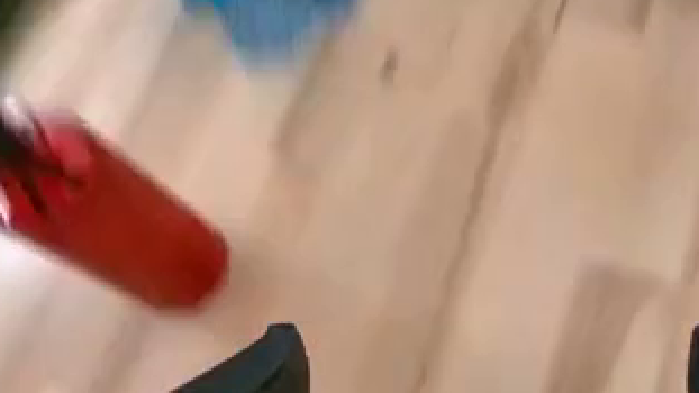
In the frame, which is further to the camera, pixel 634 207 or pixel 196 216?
pixel 196 216

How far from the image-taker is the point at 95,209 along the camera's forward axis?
312 mm

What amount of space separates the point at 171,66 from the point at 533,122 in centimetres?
22.0

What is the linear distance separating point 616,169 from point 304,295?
0.162 meters

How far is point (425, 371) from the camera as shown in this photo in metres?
0.323

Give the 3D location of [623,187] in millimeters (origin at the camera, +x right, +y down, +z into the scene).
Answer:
(129, -4, 329)

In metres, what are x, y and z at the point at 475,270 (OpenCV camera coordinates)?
(0.059, 0.035, 0.336)

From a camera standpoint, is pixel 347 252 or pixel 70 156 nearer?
pixel 70 156

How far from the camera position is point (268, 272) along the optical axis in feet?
1.215

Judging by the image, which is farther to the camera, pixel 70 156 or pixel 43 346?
pixel 43 346

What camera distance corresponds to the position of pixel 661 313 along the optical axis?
30.0 cm

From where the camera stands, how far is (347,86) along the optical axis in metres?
0.404

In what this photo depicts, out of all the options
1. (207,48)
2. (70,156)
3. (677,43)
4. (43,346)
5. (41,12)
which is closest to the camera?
(70,156)

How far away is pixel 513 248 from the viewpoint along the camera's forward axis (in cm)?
33.4

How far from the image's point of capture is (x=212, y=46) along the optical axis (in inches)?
17.59

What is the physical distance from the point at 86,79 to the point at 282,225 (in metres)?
0.174

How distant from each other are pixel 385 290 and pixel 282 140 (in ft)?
0.352

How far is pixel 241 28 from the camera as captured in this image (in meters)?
0.446

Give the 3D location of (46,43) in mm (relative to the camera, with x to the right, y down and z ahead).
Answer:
(-190, -96, 490)

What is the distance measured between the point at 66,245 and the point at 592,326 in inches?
8.82

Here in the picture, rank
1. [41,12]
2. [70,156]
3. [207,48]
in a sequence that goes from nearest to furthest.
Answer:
1. [70,156]
2. [207,48]
3. [41,12]

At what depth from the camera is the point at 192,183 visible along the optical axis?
0.409 m

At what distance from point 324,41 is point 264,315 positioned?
16.1 centimetres
